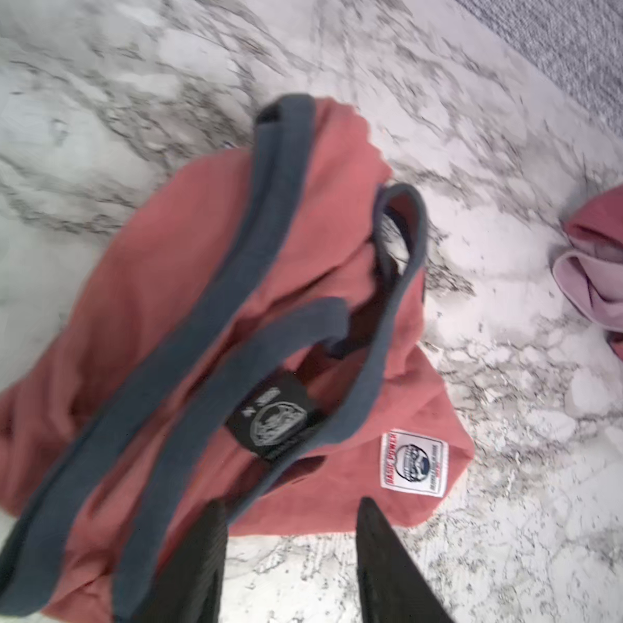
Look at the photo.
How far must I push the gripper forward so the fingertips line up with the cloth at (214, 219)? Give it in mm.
109 millimeters

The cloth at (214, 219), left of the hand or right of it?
Left

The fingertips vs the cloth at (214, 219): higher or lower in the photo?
Lower

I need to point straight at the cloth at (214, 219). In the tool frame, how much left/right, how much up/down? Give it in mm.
34 millimeters to the left; 53 millimeters up

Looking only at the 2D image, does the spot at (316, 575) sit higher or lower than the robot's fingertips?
Lower

